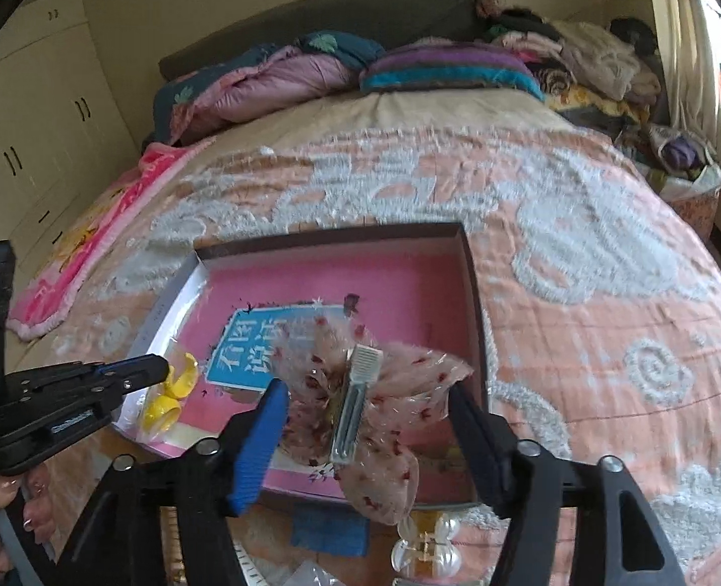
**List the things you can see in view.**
A bed with a patterned cover, an open box, a sheer bow with a metal clip, a blue printed card, yellow items, pillows, piled clothes, a cabinet and black gripper parts are in view.

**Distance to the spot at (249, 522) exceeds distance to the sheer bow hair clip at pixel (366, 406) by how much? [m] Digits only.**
0.026

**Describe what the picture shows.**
A black gripper is positioned over a pink-lined box on a bed, with a sheer, red-dotted bow with a metal clip in front of it and bedding and clothes piled in the background.

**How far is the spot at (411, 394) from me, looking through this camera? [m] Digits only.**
0.130

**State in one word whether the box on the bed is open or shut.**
Open

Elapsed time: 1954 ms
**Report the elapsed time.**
1954 ms

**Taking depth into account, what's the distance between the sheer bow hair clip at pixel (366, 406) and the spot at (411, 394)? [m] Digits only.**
0.021

